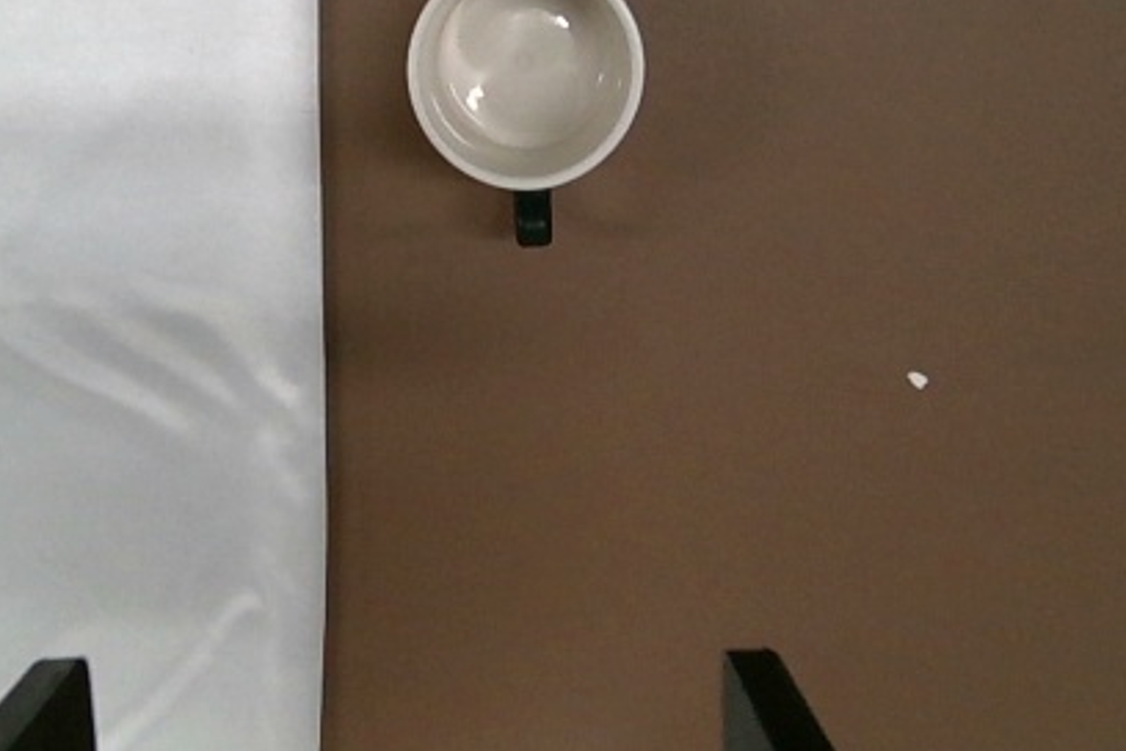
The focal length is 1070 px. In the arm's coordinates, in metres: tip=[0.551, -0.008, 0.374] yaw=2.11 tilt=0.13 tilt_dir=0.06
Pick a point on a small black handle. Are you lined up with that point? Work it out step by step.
Small black handle: at (534, 208)
Going straight down, the gripper lands at: (497, 222)
Offset right in the image ≈ 0.018 m
Offset up in the image ≈ 0.017 m
Image right, in the arm's axes = (cos(yaw), sin(yaw)) = (cos(2.11), sin(2.11)) = (-0.513, 0.858)
Image up, in the arm's axes = (-sin(yaw), cos(yaw)) = (-0.858, -0.513)
Move = offset right × image right + offset up × image up = 0.018 × (-0.513, 0.858) + 0.017 × (-0.858, -0.513) = (-0.024, 0.007) m
New position = tip + move = (0.551, -0.008) + (-0.024, 0.007) = (0.527, -0.001) m
Length of the move = √((-0.024)² + 0.007²) = 0.025 m
Lined up (within 0.02 m)? 0.025 ≥ 0.02, so no
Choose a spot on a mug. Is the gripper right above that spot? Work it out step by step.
Mug: at (525, 56)
Going straight down, the gripper lands at: (497, 222)
Offset right in the image ≈ 0.015 m
Offset up in the image ≈ 0.081 m
Image right, in the arm's axes = (cos(yaw), sin(yaw)) = (cos(2.11), sin(2.11)) = (-0.513, 0.858)
Image up, in the arm's axes = (-sin(yaw), cos(yaw)) = (-0.858, -0.513)
Move = offset right × image right + offset up × image up = 0.015 × (-0.513, 0.858) + 0.081 × (-0.858, -0.513) = (-0.077, -0.029) m
New position = tip + move = (0.551, -0.008) + (-0.077, -0.029) = (0.474, -0.037) m
Length of the move = √((-0.077)² + (-0.029)²) = 0.082 m
Lined up (within 0.02 m)? 0.082 ≥ 0.02, so no
